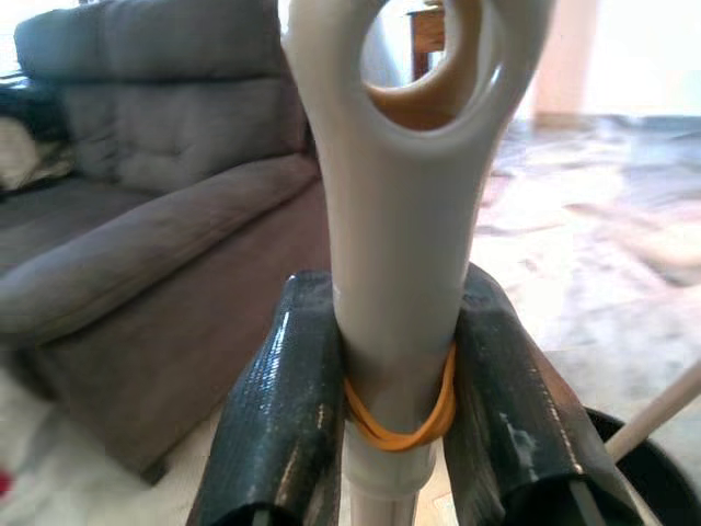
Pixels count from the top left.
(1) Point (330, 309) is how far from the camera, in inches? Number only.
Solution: 2.9
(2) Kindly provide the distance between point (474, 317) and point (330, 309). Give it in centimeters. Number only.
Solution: 2.4
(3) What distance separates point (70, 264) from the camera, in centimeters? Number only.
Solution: 78.5
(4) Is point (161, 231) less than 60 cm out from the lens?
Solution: No
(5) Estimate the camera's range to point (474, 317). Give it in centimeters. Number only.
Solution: 7.4
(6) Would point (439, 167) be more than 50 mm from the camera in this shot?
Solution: Yes
